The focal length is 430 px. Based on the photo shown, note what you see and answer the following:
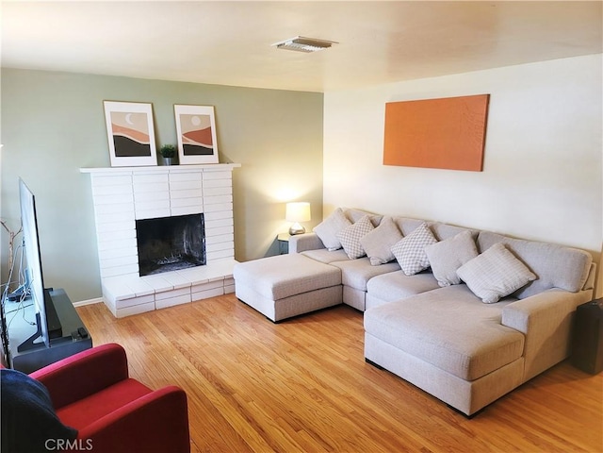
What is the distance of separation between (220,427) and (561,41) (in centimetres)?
315

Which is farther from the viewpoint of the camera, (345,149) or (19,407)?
(345,149)

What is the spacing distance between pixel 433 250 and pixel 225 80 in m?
2.70

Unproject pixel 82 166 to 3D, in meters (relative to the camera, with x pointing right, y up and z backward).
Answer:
(-2.10, 0.57, -4.14)

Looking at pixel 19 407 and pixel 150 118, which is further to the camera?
pixel 150 118

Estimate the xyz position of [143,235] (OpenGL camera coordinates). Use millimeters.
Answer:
(-1707, -97, -4680)

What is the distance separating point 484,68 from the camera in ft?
12.4

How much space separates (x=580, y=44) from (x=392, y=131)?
6.92 ft

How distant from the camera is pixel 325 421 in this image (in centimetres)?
257

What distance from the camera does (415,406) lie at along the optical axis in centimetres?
271

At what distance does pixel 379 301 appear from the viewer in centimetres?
384

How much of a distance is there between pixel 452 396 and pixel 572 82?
2517mm

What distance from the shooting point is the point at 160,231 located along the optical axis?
4.82 metres

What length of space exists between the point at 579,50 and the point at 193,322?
12.3 ft

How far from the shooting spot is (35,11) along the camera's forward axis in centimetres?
202

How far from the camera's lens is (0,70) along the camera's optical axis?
3.68 meters

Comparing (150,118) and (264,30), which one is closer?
(264,30)

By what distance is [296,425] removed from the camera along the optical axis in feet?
8.32

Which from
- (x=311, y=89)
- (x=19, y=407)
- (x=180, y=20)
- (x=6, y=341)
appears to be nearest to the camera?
(x=19, y=407)

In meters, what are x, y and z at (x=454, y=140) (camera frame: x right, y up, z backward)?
(1.47, 0.83, -4.16)

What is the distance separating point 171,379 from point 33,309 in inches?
48.1

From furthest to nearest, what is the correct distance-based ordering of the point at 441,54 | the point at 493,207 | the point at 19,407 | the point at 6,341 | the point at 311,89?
the point at 311,89 → the point at 493,207 → the point at 441,54 → the point at 6,341 → the point at 19,407

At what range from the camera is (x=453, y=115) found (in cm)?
414
